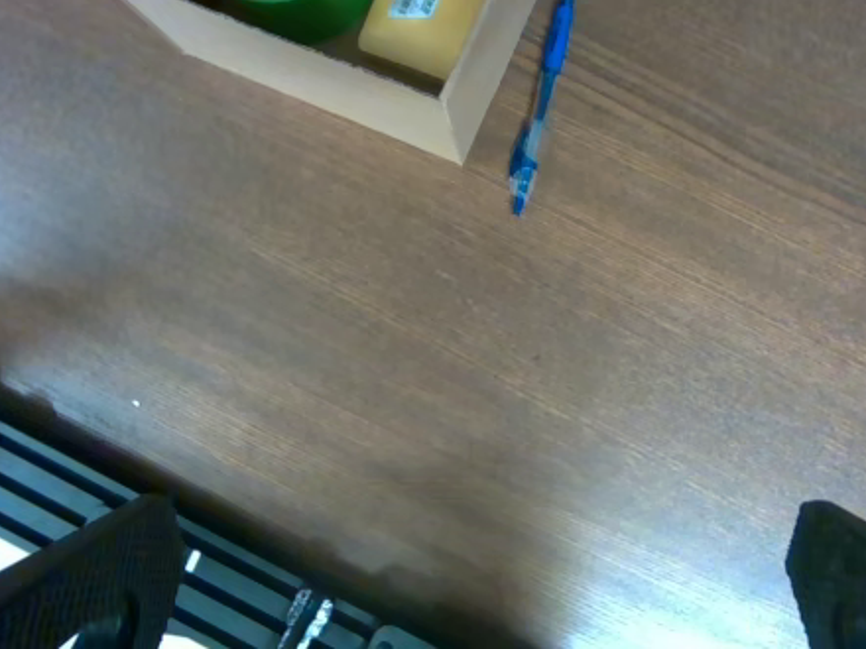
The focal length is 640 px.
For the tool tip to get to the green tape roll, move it 4.1 in to the left, 2.6 in up and 12.8 in forward.
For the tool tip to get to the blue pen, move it 1.6 in to the right, 2.4 in up and 13.6 in forward.
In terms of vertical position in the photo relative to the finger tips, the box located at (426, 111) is further up.
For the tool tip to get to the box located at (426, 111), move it 1.3 in to the left, 0.9 in up and 9.8 in forward.
